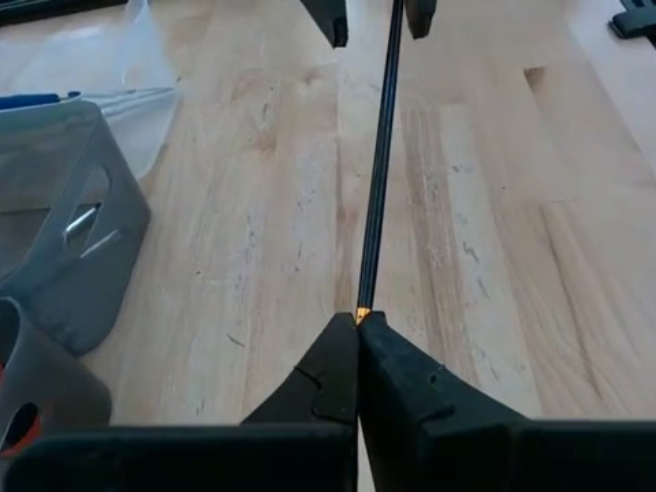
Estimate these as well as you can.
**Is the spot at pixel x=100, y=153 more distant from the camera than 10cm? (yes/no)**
Yes.

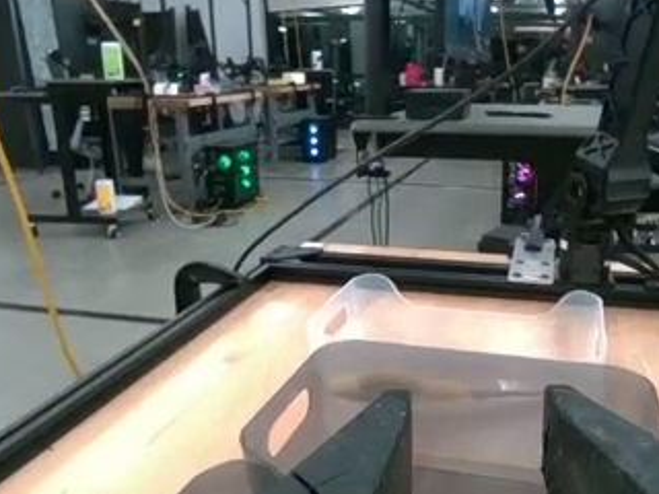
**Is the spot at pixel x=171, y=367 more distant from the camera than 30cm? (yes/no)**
Yes.

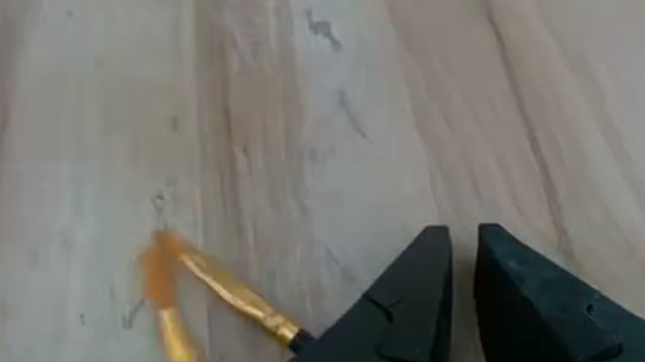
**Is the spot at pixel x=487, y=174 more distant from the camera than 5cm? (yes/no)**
Yes.

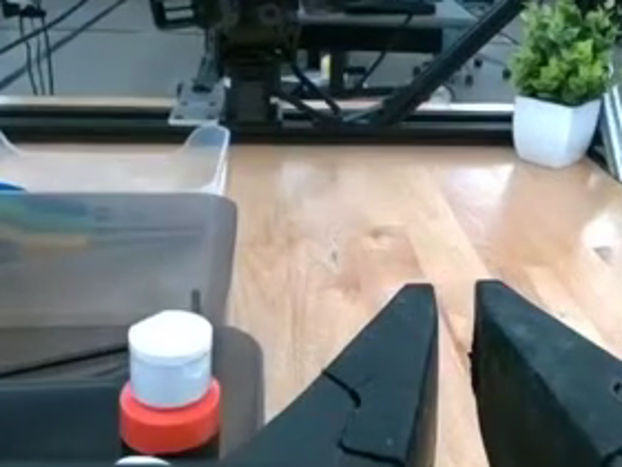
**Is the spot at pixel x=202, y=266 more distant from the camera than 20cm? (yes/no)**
Yes.

